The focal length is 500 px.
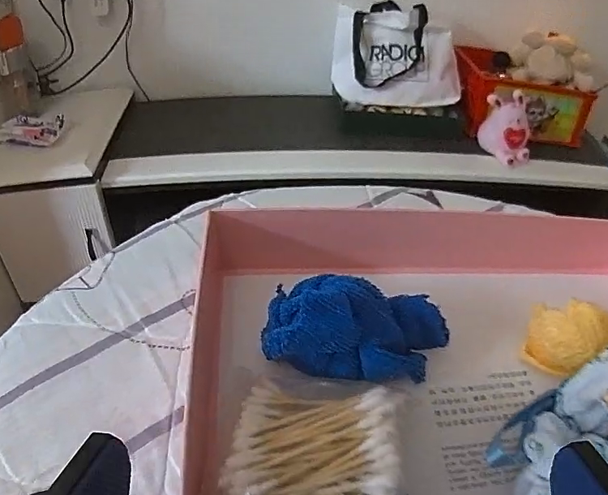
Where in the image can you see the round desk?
[52,380]

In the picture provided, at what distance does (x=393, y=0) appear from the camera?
1.156 m

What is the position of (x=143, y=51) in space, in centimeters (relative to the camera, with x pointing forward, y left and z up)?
(124.3, 43.8, 54.2)

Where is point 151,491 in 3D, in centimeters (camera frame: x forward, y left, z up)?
(23.2, 8.3, -12.7)

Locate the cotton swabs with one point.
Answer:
(315, 452)

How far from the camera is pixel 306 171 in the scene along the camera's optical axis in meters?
1.080

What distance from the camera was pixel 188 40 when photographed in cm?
123.2

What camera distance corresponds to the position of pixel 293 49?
4.127 feet

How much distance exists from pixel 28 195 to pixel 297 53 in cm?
76.6

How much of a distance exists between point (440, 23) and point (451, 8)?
0.170 ft

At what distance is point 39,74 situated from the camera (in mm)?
1248

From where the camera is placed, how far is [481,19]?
1168mm

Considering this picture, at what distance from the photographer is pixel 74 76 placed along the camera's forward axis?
127.0 centimetres

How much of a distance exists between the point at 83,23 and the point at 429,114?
37.79 inches

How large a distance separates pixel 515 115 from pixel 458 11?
0.318 metres

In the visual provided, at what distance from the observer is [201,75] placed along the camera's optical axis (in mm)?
1299
